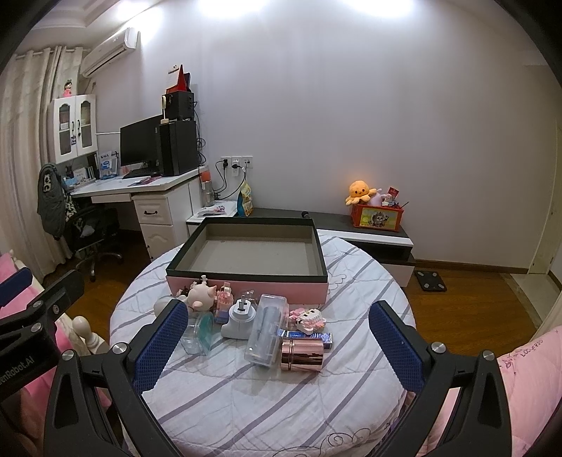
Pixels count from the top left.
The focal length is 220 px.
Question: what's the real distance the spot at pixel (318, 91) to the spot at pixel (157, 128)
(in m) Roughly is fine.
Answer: 1.1 m

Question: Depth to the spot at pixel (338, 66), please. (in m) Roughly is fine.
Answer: 1.1 m

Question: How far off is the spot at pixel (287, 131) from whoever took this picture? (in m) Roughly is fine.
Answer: 1.3 m

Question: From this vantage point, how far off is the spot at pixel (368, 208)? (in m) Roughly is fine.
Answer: 1.3 m

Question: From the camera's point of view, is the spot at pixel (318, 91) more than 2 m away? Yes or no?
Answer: no

